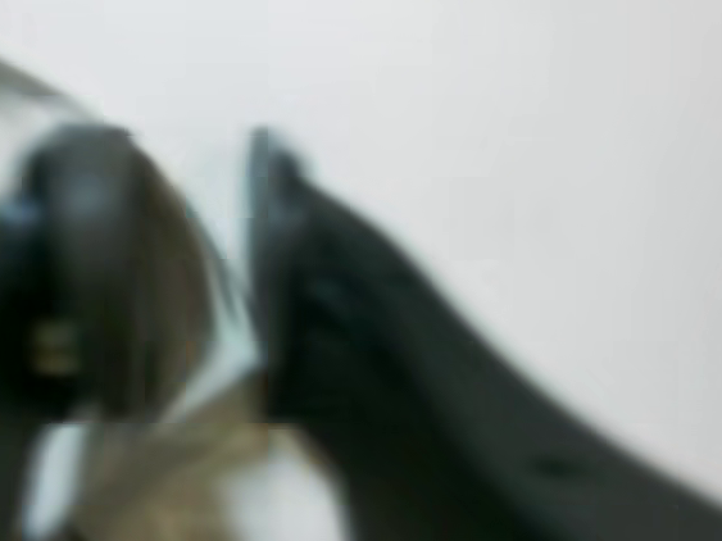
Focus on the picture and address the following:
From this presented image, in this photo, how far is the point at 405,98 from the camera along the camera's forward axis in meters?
0.108

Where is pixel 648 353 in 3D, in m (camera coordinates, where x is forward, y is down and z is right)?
(0.118, 0.012, 0.041)

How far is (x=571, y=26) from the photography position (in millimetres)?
108

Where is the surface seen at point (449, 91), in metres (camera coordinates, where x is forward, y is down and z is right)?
(0.109, -0.027, 0.012)

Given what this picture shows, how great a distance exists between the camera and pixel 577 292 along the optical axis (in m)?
0.116

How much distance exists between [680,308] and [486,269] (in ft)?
0.090

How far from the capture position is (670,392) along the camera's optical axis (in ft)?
0.392

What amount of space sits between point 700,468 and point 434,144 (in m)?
0.063

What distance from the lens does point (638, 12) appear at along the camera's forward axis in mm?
108

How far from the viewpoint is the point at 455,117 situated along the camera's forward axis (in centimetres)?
10.9

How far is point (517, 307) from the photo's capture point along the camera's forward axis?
4.56 inches

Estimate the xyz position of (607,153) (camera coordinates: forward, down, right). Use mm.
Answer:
(112, -17, 34)

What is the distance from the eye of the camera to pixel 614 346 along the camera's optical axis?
0.386 ft

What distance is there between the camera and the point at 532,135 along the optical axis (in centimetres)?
11.1
